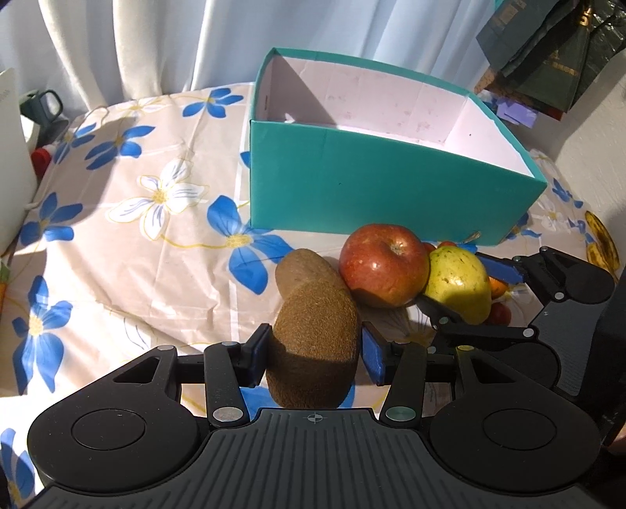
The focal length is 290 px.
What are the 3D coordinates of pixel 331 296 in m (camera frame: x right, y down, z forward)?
(0.009, 0.018, 0.140)

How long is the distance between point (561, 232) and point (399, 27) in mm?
480

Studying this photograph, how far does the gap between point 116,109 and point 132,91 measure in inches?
1.61

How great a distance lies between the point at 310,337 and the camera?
0.12 metres

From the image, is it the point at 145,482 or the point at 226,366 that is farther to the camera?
the point at 226,366

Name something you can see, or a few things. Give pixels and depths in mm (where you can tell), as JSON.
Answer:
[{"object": "dark hanging bag", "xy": [548, 59]}, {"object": "kiwi", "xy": [315, 345], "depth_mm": 121}]

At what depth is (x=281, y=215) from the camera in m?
0.25

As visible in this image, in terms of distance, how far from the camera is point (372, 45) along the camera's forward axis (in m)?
0.46

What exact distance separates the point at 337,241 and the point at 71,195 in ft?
1.02

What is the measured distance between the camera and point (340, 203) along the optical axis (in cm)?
23.6

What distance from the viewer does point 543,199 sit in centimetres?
39.9

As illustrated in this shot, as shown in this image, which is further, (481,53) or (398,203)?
(481,53)

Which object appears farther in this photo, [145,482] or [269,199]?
[269,199]

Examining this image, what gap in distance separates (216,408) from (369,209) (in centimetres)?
20.9

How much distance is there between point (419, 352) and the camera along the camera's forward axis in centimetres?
9.2

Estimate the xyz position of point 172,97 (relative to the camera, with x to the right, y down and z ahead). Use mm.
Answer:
(-230, -264, 388)

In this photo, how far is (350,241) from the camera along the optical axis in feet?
0.71

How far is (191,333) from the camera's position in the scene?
0.20 m
